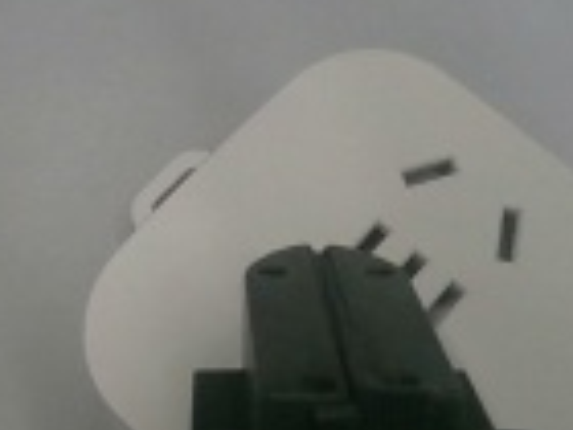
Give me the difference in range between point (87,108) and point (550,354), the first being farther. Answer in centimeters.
around 4.4 centimetres
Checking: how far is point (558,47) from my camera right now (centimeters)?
around 17.4 centimetres
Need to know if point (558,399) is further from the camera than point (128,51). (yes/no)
no
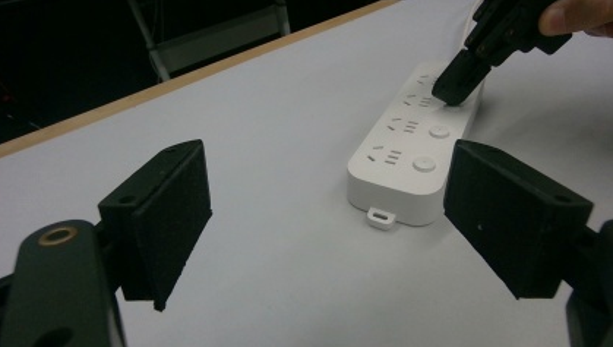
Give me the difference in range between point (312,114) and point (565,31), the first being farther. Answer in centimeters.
around 16.4 centimetres
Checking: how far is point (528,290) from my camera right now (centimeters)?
around 7.7 centimetres
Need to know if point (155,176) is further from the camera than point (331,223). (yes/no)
no
